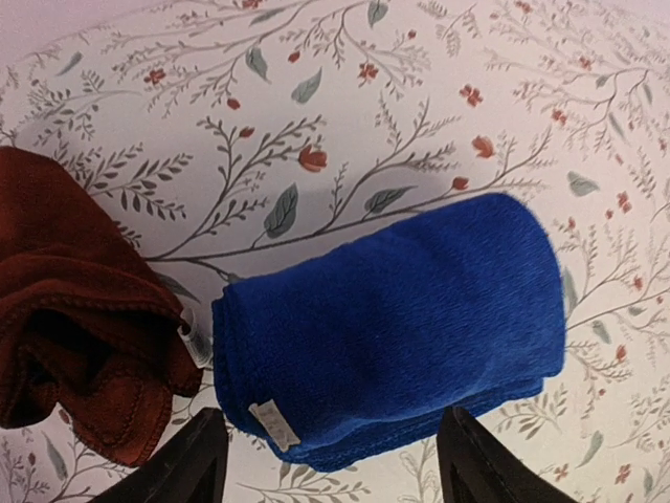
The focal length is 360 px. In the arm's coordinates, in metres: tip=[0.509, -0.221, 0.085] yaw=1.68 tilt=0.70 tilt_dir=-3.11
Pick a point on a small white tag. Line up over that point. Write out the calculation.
Small white tag: at (266, 413)
Going straight down, the gripper lands at: (329, 413)
Offset right in the picture ~ -0.021 m
Offset up in the picture ~ -0.001 m
Picture right, in the arm's axes = (cos(yaw), sin(yaw)) = (cos(1.68), sin(1.68)) = (-0.109, 0.994)
Picture up, in the arm's axes = (-sin(yaw), cos(yaw)) = (-0.994, -0.109)
Move = offset right * picture right + offset up * picture up = -0.021 * (-0.109, 0.994) + (-0.001) * (-0.994, -0.109) = (0.003, -0.021) m
Goal = tip + move = (0.509, -0.221) + (0.003, -0.021) = (0.512, -0.242) m
Length of the move = sqrt(0.003**2 + (-0.021)**2) = 0.021 m
Lined up already (within 0.02 m)? 0.021 >= 0.02, so no
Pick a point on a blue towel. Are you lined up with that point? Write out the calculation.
Blue towel: at (348, 348)
Going straight down, the gripper lands at: (329, 413)
Offset right in the picture ~ 0.006 m
Offset up in the picture ~ 0.022 m
Picture right, in the arm's axes = (cos(yaw), sin(yaw)) = (cos(1.68), sin(1.68)) = (-0.109, 0.994)
Picture up, in the arm's axes = (-sin(yaw), cos(yaw)) = (-0.994, -0.109)
Move = offset right * picture right + offset up * picture up = 0.006 * (-0.109, 0.994) + 0.022 * (-0.994, -0.109) = (-0.023, 0.004) m
Goal = tip + move = (0.509, -0.221) + (-0.023, 0.004) = (0.486, -0.217) m
Length of the move = sqrt((-0.023)**2 + 0.004**2) = 0.023 m
Lined up (within 0.02 m)? 0.023 >= 0.02, so no
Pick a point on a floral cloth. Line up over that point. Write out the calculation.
Floral cloth: at (247, 135)
Going straight down, the gripper lands at: (329, 413)
Offset right in the picture ~ -0.044 m
Offset up in the picture ~ 0.137 m
Picture right, in the arm's axes = (cos(yaw), sin(yaw)) = (cos(1.68), sin(1.68)) = (-0.109, 0.994)
Picture up, in the arm's axes = (-sin(yaw), cos(yaw)) = (-0.994, -0.109)
Move = offset right * picture right + offset up * picture up = -0.044 * (-0.109, 0.994) + 0.137 * (-0.994, -0.109) = (-0.131, -0.059) m
Goal = tip + move = (0.509, -0.221) + (-0.131, -0.059) = (0.378, -0.280) m
Length of the move = sqrt((-0.131)**2 + (-0.059)**2) = 0.144 m
Lined up already (within 0.02 m)? 0.144 >= 0.02, so no
